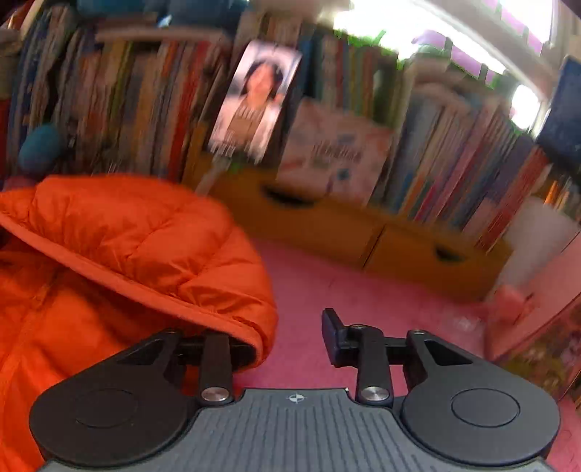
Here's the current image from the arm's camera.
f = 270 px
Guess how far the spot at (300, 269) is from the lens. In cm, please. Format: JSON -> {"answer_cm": 31.7}
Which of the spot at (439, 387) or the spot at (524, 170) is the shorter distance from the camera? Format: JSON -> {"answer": "spot at (439, 387)"}
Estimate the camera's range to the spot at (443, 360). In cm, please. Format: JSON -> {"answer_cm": 7.6}
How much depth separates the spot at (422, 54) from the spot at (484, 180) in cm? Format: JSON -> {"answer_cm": 4.8}
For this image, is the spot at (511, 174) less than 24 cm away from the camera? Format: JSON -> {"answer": false}
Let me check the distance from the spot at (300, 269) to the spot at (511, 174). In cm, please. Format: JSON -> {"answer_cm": 36.3}
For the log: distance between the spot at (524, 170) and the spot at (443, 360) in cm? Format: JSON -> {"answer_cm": 43.3}
